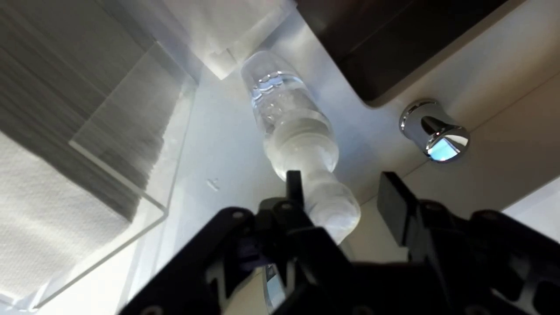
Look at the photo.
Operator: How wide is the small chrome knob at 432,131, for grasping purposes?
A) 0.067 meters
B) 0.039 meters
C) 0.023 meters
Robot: B
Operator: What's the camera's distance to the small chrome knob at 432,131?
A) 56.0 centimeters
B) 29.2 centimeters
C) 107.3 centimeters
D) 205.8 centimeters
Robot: B
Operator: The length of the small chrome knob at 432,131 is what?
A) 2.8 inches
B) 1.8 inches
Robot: A
